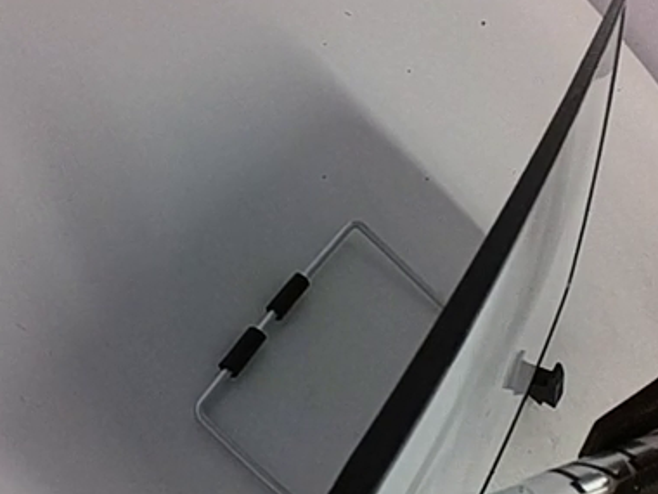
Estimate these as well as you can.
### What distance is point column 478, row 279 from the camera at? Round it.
11 cm.

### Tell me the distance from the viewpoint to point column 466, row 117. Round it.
It's 47 cm away.

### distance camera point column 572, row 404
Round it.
Its depth is about 37 cm.

